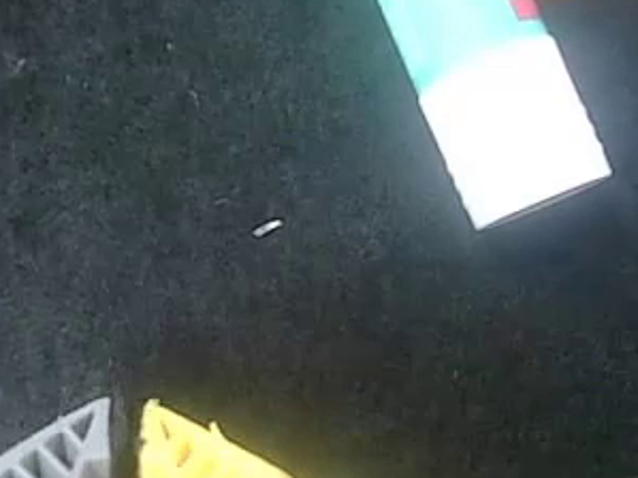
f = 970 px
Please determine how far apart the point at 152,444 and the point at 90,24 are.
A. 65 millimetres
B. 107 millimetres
A. 65 millimetres

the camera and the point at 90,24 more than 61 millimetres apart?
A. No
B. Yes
B. Yes

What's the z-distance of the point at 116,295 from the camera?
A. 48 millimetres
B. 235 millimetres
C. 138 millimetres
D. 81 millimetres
C. 138 millimetres

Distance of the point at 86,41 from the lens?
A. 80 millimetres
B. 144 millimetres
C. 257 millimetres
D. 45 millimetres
B. 144 millimetres

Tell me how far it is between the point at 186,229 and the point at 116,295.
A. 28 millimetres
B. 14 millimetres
B. 14 millimetres

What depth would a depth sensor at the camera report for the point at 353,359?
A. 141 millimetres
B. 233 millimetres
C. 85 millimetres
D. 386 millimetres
A. 141 millimetres

